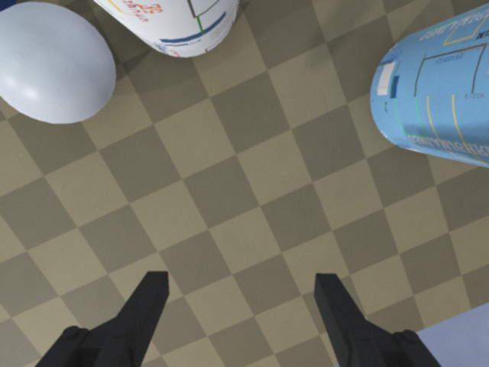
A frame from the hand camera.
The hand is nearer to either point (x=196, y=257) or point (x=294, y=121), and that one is point (x=196, y=257).
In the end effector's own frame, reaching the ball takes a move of 8 centimeters to the left, 9 centimeters up and 2 centimeters forward.
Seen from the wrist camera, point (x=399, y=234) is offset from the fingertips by 12 centimeters to the right.
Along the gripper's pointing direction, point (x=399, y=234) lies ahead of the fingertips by 8 centimeters.
